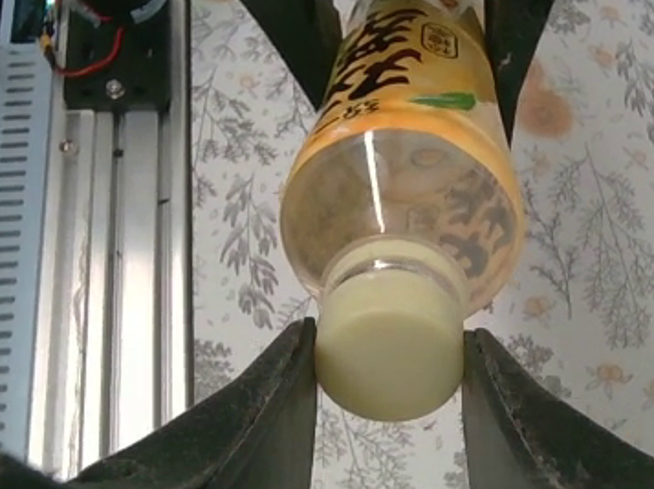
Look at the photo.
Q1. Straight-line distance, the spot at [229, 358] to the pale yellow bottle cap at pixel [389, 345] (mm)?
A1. 322 mm

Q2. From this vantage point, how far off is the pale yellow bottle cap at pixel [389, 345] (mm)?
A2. 136 mm

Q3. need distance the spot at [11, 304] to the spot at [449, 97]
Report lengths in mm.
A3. 366 mm

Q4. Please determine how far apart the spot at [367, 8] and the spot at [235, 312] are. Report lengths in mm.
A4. 254 mm

